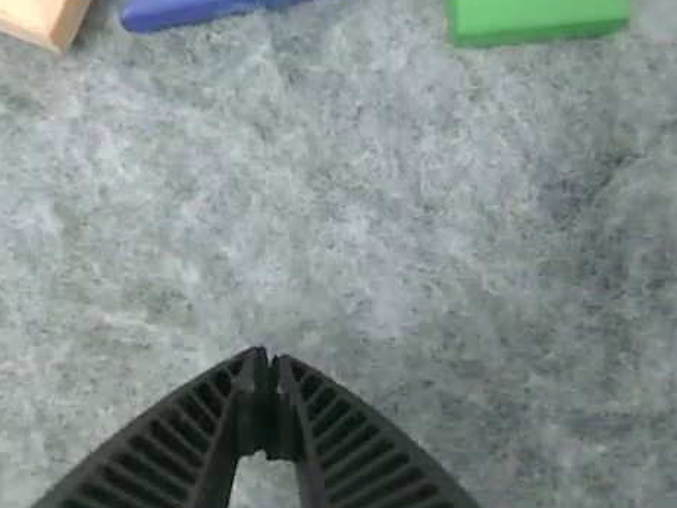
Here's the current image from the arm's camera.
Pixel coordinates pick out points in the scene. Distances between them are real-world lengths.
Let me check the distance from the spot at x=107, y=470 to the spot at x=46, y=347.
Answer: ~5.1 centimetres.
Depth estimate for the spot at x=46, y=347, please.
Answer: ~13.1 centimetres.
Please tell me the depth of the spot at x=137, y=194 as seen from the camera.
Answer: ~13.5 centimetres.
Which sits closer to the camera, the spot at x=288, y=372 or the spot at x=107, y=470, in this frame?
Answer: The spot at x=107, y=470.
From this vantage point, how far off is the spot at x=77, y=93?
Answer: ~13.6 centimetres.
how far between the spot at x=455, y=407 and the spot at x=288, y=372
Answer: ~4.0 centimetres.
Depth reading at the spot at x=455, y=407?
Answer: ~13.8 centimetres.
